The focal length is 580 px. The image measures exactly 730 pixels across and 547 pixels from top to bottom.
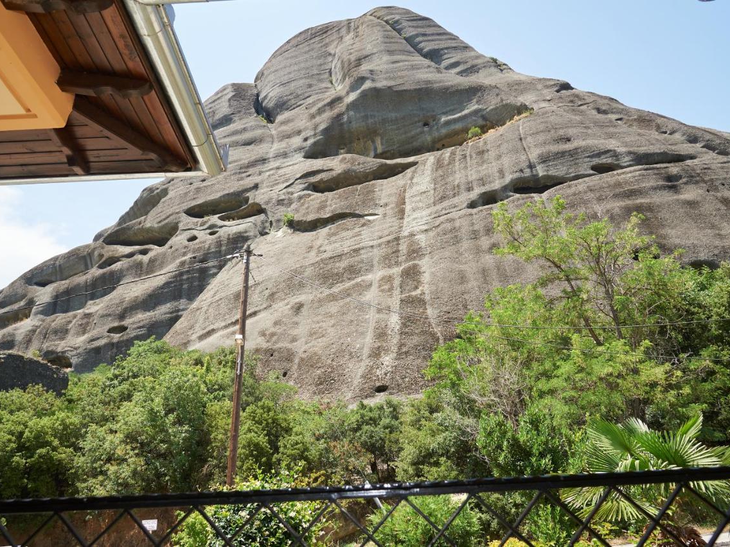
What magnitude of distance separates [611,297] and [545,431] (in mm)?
5250

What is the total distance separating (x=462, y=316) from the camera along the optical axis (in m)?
22.9

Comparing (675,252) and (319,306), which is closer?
(675,252)

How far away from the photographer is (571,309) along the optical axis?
17.1m

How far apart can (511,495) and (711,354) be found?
7.09 m

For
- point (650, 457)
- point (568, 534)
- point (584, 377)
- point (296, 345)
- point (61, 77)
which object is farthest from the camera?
point (296, 345)

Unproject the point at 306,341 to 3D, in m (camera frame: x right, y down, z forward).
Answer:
(-2.56, 2.97, 24.96)

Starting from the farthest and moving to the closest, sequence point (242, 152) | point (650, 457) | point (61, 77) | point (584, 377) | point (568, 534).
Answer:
1. point (242, 152)
2. point (584, 377)
3. point (568, 534)
4. point (650, 457)
5. point (61, 77)

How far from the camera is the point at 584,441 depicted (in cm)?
1204

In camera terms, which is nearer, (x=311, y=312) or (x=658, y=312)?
(x=658, y=312)

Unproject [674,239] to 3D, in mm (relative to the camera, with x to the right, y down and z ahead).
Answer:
(11669, -1276, 21938)

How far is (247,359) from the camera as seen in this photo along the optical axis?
78.8 feet

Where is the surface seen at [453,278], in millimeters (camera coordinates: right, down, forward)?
(3739, 202, 24500)

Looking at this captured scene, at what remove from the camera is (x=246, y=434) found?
56.4 ft

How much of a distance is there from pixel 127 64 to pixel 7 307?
147 ft

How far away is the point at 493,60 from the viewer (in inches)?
1872

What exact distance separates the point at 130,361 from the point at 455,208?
16.7m

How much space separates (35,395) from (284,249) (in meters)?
14.1

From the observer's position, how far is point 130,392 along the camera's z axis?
22.2 m

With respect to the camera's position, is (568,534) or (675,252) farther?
(675,252)

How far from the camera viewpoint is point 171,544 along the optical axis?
13.0 meters

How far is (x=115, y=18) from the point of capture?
317 cm

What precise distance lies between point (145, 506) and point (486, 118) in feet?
124
